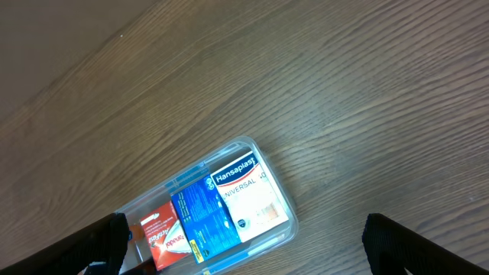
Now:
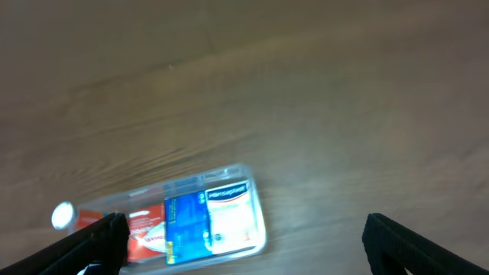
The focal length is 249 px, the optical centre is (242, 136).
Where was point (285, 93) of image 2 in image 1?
[268, 21]
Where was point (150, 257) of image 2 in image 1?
[178, 261]
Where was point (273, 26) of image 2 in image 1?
out of view
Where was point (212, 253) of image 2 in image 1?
[242, 241]
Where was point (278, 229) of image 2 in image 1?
[306, 191]
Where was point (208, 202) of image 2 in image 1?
[219, 187]
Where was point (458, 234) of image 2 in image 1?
out of view
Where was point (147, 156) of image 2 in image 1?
[136, 151]
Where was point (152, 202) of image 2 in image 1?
[159, 203]
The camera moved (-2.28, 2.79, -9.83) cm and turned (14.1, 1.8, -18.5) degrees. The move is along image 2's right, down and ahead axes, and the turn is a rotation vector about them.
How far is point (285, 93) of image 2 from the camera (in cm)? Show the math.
Same point in image 1: (268, 21)
Lens distortion: small
Without the rotation = (268, 21) rotated by (-14.1, -1.8, 18.5) degrees = (282, 100)
Disparity in y = 100 - 93 = 7 px, too small to triangulate
Depth: about 54.7 cm
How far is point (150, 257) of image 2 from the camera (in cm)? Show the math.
Same point in image 1: (178, 261)
Lens distortion: small
Without the rotation = (178, 261) rotated by (-14.1, -1.8, 18.5) degrees = (104, 316)
Disparity in y = 316 - 257 = 59 px
Pixels from centre = 316 - 136 = 180 px
Depth = (focal length * move down - pixels from centre * move ahead) / disparity = (249 * 2.79 - 180 * (-9.83)) / 59 = (694.71 - (-1769.4)) / 59 = 2464.11 / 59 = 41.8 cm
